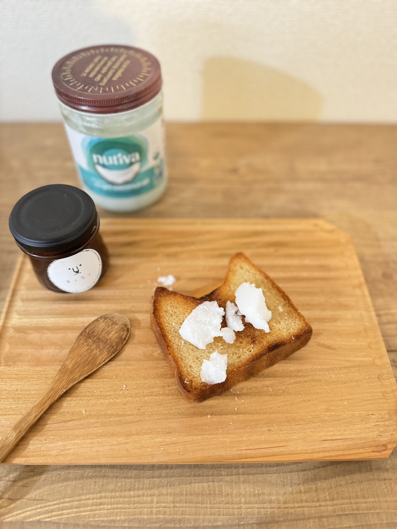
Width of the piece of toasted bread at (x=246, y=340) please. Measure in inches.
4.0 in
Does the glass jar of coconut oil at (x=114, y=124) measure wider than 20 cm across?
no
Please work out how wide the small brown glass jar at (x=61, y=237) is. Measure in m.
0.055 m
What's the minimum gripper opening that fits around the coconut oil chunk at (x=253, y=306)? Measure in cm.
1.9 cm
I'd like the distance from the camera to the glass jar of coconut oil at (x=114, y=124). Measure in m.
0.420 m
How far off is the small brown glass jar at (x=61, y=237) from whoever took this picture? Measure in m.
0.372 m
